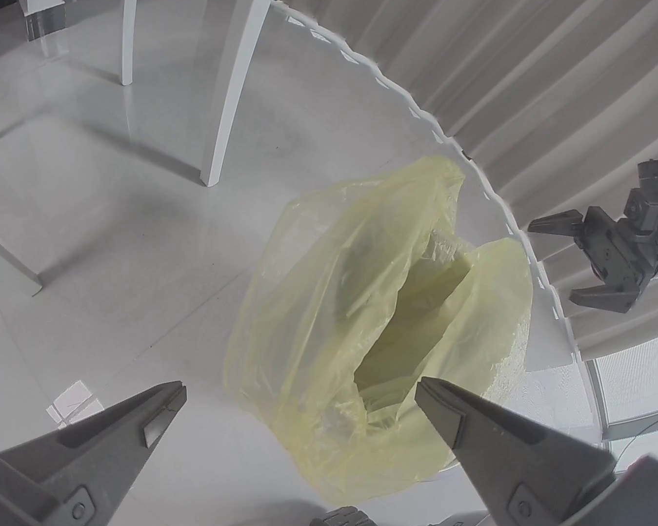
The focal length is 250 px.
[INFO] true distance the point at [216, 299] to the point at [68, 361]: 9.1 in
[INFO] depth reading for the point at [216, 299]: 13.7 in
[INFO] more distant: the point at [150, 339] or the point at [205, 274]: The point at [205, 274]
